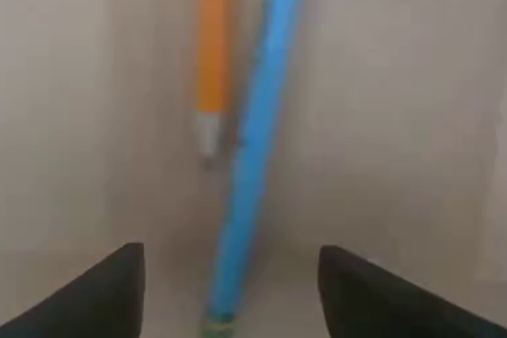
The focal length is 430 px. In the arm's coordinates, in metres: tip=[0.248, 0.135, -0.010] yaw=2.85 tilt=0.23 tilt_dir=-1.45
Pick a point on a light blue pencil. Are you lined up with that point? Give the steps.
Light blue pencil: pixel (253, 160)
Going straight down, the gripper lands at: (240, 272)
Error right in the image ≈ 0.003 m
Error up in the image ≈ 0.028 m
Image right, in the arm's axes = (cos(yaw), sin(yaw)) = (cos(2.85), sin(2.85)) = (-0.958, 0.287)
Image up, in the arm's axes = (-sin(yaw), cos(yaw)) = (-0.287, -0.958)
Move = error right · image right + error up · image up = 0.003 · (-0.958, 0.287) + 0.028 · (-0.287, -0.958) = (-0.011, -0.026) m
New position = tip + move = (0.248, 0.135) + (-0.011, -0.026) = (0.237, 0.109) m
Length of the move = √((-0.011)² + (-0.026)²) = 0.028 m
Lined up (within 0.02 m)? 0.028 ≥ 0.02, so no
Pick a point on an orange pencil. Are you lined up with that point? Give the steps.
Orange pencil: pixel (213, 52)
Going straight down, the gripper lands at: (240, 272)
Error right in the image ≈ -0.007 m
Error up in the image ≈ 0.053 m
Image right, in the arm's axes = (cos(yaw), sin(yaw)) = (cos(2.85), sin(2.85)) = (-0.958, 0.287)
Image up, in the arm's axes = (-sin(yaw), cos(yaw)) = (-0.287, -0.958)
Move = error right · image right + error up · image up = -0.007 · (-0.958, 0.287) + 0.053 · (-0.287, -0.958) = (-0.009, -0.053) m
New position = tip + move = (0.248, 0.135) + (-0.009, -0.053) = (0.239, 0.082) m
Length of the move = √((-0.009)² + (-0.053)²) = 0.054 m
Lined up (within 0.02 m)? 0.054 ≥ 0.02, so no
